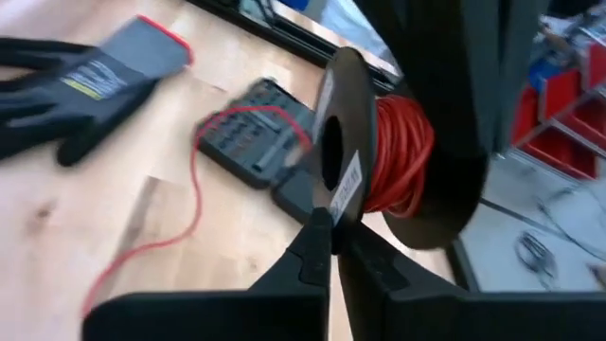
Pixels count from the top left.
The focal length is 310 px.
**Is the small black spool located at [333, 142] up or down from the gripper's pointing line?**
up

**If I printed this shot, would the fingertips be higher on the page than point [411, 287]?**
yes

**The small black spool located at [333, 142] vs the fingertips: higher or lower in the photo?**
higher

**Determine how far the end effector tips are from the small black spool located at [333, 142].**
3.1 cm

